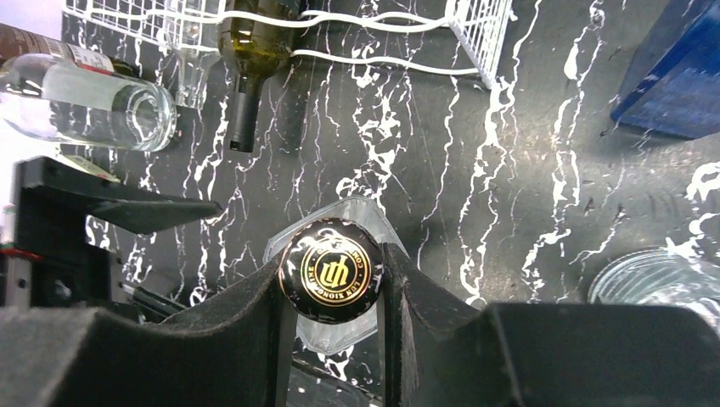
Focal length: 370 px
straight-line distance pixel 60,181 to pixel 242,390 (inches) = 9.5
the black cap @ 331,271 range from camera (inches) = 4.6
direct distance pixel 702,206–the black cap @ 331,271 (inches) = 11.4
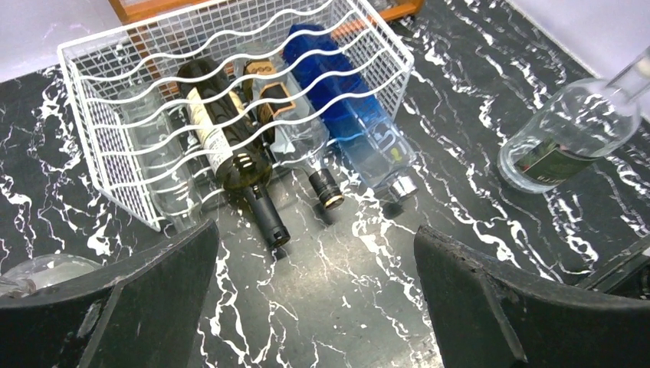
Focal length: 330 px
straight-line distance pixel 369,126 to the dark wine bottle @ 226,149 (inches) = 7.2
the dark wine bottle @ 226,149 range from camera (inches) = 15.9
direct distance pixel 608,161–pixel 349,141 (inches) = 16.4
